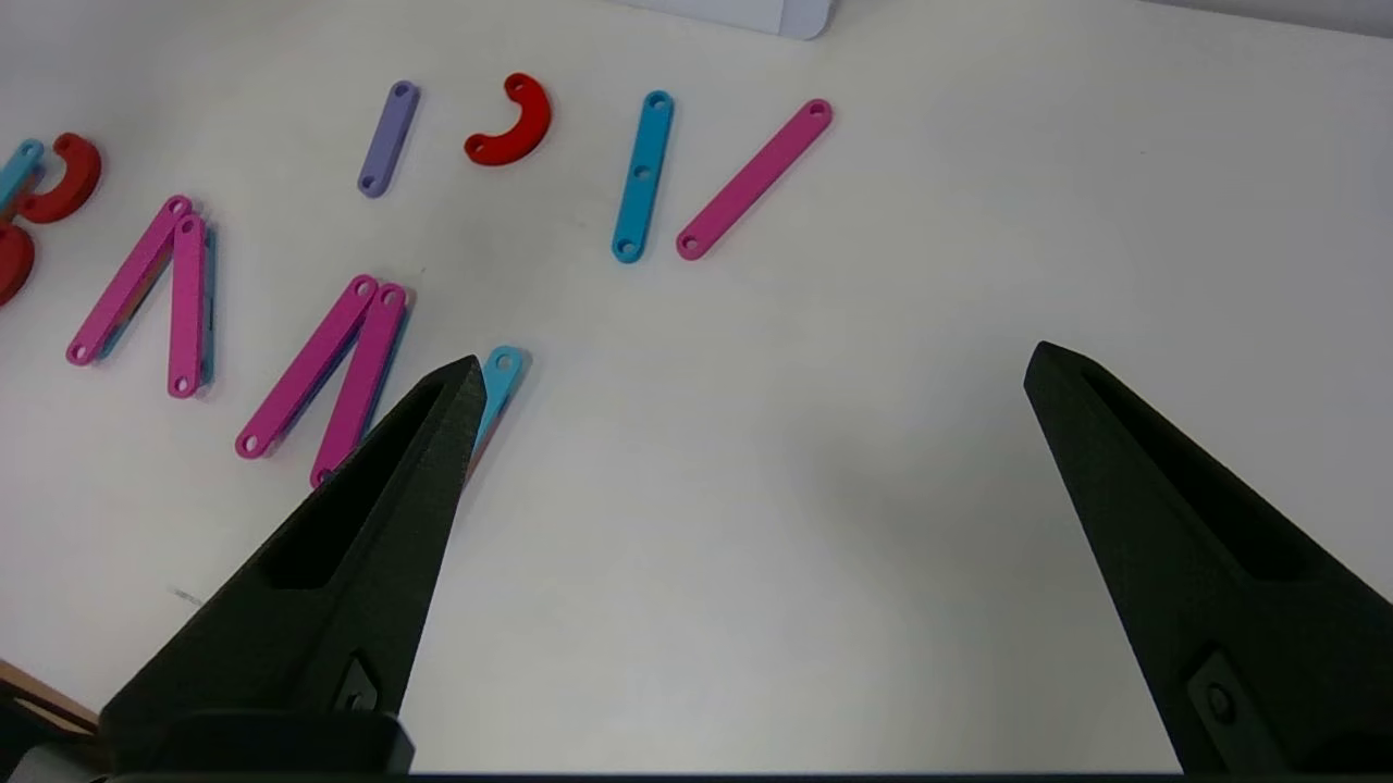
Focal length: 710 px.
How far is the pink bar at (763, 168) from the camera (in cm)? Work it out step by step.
Physical size: about 12.9 cm
Opposite edges: (681, 254), (827, 103)
Size in the image = sqrt((827 - 681)^2 + (254 - 103)^2) = 210 px
Depth = focal length * physical size / size in the image = 710 * 12.9 / 210 = 43.6 cm
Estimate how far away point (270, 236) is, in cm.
46.9
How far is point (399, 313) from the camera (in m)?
0.422
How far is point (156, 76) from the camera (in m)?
0.528
